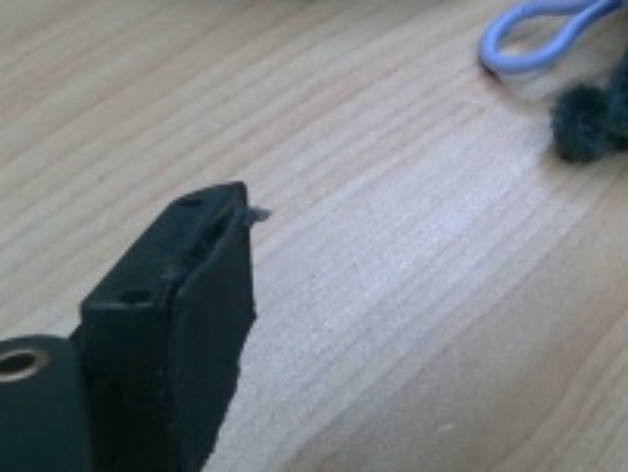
From where this photo was taken, how far away is the spot at (373, 92)? A rough figure will do. Say it as you would aloud. -> one hundred seventy-five millimetres
From where this photo was taken, how far away is the spot at (139, 82)? A rough figure will do. Say it as you would aloud. -> one hundred eighty-three millimetres
From where this photo was taken, how far away is the spot at (335, 370)? A rough figure will do. Say it as you would aloud. -> one hundred thirty-four millimetres
From where this photo was taken, how far away is the spot at (57, 164)? A rough figure will do. Say it as you would aloud. -> one hundred sixty-eight millimetres
From where this photo was taken, how far away is the spot at (135, 351)? A rough figure will do. Say it as you would aloud. -> seventy-two millimetres
From where this photo was taken, how far away is the spot at (410, 436)? A rough figure will do. Say it as you would aloud. -> one hundred twenty-six millimetres
